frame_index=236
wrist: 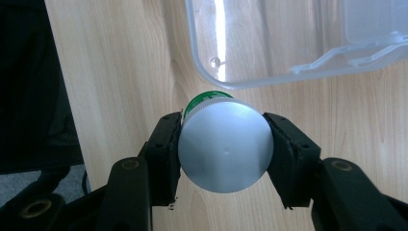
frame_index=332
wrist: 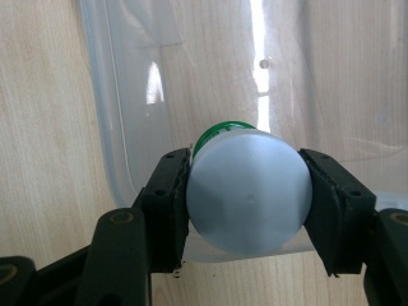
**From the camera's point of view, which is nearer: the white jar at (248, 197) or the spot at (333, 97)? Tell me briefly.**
The white jar at (248, 197), by the look of it.

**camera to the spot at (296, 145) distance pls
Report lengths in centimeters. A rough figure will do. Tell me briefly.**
It's 19 cm away.

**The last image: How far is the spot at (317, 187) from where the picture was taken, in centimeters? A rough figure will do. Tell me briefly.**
It's roughly 8 cm from the lens.

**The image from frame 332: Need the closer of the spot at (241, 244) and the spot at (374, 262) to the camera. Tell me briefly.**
The spot at (374, 262) is nearer the lens.

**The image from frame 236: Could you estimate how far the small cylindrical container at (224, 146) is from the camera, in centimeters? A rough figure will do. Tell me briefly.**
9 cm, roughly.

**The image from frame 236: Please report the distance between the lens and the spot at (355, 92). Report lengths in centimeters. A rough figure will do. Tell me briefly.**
It's about 29 cm away.

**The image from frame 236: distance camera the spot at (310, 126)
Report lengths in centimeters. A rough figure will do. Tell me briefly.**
The camera is 29 cm from the spot at (310, 126).

